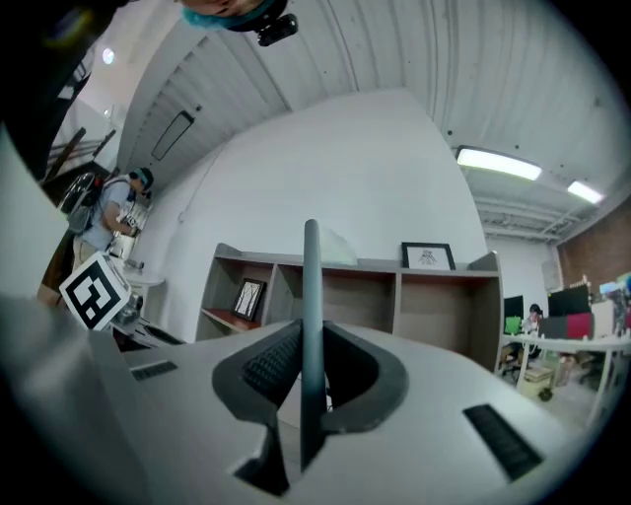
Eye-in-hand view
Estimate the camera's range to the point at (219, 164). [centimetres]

123.4 cm.

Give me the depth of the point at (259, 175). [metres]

0.839 m.

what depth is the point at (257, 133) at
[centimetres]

117.5 cm.

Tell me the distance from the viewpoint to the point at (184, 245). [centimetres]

92.5 cm.

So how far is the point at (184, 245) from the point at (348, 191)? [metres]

1.203 m.

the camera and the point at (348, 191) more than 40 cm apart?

Yes.

